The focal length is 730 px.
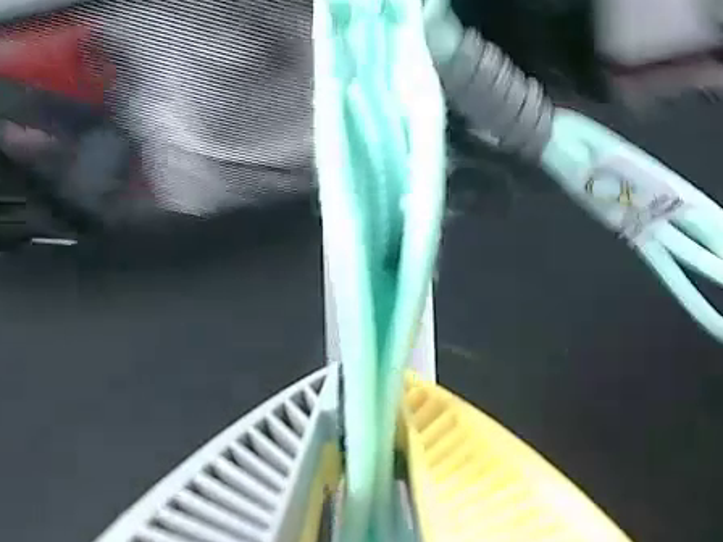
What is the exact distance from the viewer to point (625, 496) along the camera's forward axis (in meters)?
0.333

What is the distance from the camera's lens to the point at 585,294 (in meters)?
0.439

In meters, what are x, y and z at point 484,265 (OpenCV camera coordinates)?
(0.082, -0.004, 0.483)

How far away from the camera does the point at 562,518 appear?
9.1 cm

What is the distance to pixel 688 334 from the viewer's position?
15.53 inches

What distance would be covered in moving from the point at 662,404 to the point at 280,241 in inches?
12.06

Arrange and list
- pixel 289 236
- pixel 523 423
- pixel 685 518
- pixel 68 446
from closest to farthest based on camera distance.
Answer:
pixel 685 518, pixel 523 423, pixel 68 446, pixel 289 236

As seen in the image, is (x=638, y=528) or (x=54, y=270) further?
(x=54, y=270)

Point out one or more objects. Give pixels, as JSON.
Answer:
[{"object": "pouch", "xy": [373, 175]}]

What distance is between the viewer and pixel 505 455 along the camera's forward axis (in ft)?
0.338

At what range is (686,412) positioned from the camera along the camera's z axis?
0.358m

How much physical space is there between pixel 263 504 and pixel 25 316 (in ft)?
1.757

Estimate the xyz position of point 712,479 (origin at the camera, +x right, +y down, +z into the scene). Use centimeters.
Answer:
(15.8, 9.4, 32.7)

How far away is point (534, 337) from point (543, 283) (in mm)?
47

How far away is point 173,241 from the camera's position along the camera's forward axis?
60.4 cm

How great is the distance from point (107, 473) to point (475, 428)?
1.209ft

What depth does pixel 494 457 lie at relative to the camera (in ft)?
0.338

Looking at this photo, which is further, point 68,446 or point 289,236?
point 289,236
